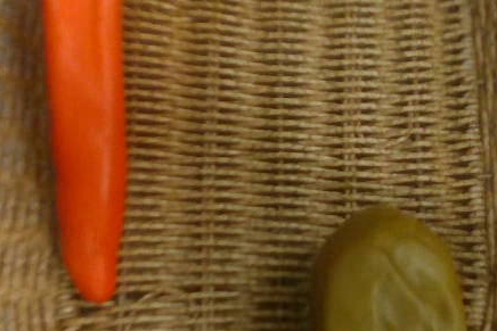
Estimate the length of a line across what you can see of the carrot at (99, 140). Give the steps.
Physical span: about 2.5 cm
Edges: (53, 142), (126, 140)
Span in pixels = sqrt((126 - 53)^2 + (142 - 140)^2) = 73 px
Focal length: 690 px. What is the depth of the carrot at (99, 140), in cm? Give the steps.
Depth = focal length * physical span / span in pixels = 690 * 2.5 / 73 = 23.6 cm
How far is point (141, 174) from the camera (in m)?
0.27
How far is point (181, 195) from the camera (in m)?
0.27
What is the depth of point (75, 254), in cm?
24.6
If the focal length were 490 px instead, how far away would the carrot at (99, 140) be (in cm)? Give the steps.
Depth = focal length * physical span / span in pixels = 490 * 2.5 / 73 = 16.8 cm
